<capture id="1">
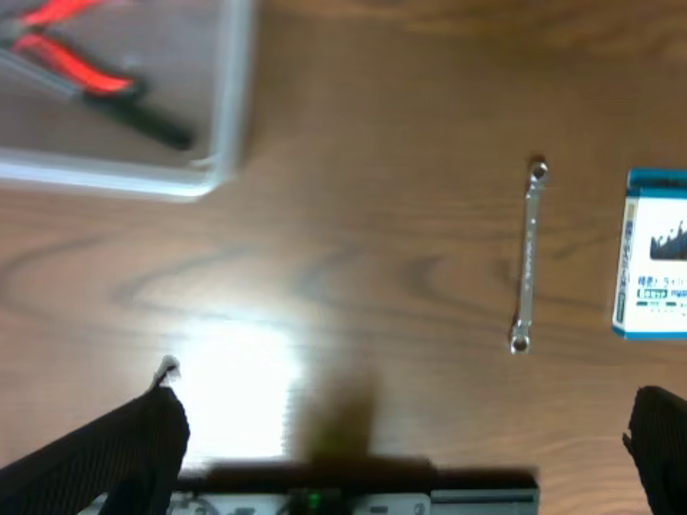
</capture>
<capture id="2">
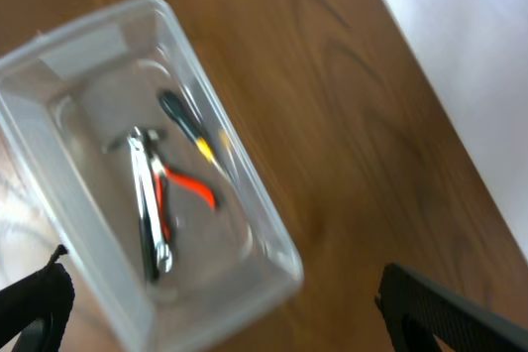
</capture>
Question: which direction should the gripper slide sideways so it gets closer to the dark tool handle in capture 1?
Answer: left

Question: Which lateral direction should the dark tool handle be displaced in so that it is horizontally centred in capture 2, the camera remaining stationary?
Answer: right

